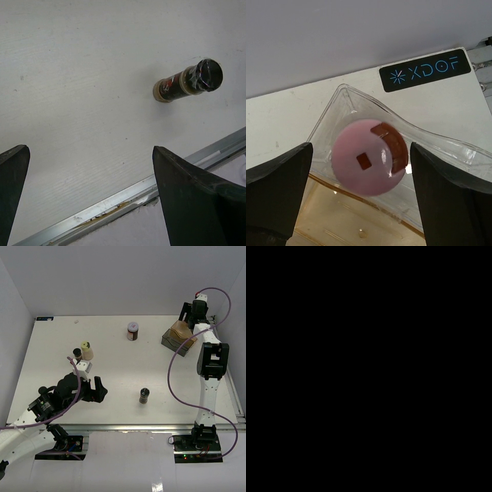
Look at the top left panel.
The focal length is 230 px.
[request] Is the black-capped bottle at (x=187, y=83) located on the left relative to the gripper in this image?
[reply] no
